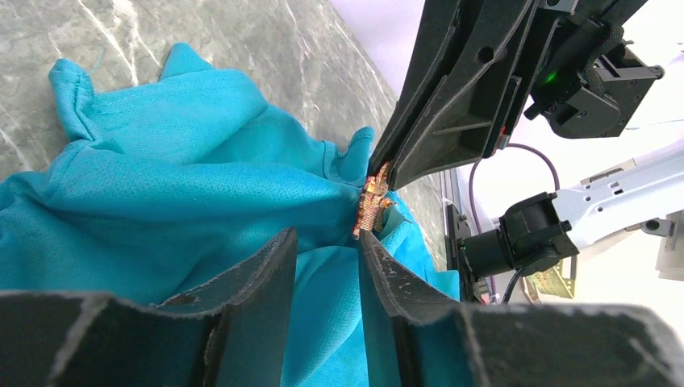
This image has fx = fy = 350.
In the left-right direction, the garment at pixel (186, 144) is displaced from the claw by 3.0 inches left.
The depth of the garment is 7.3 inches.
